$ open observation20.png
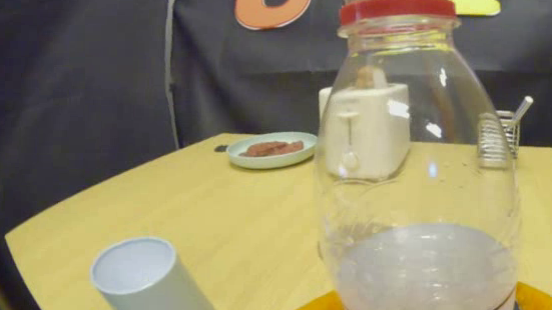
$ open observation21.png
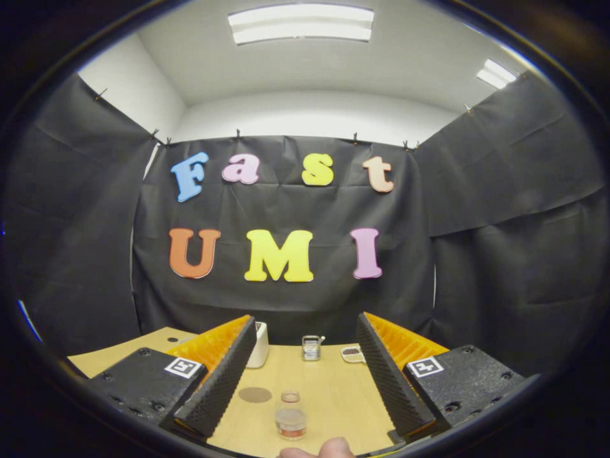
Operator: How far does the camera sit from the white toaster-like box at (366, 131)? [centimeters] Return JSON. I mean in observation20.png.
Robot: {"value_cm": 8.2}
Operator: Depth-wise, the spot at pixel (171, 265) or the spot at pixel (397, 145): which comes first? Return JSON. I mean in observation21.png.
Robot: {"value": "spot at pixel (171, 265)"}
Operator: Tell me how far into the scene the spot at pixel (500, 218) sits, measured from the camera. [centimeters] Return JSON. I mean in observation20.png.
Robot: {"value_cm": 7.4}
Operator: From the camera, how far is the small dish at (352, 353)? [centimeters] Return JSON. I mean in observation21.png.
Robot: {"value_cm": 67.1}
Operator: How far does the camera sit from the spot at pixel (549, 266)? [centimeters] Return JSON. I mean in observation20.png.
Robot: {"value_cm": 20.4}
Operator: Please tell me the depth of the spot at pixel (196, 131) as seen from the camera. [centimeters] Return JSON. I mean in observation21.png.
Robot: {"value_cm": 190.6}
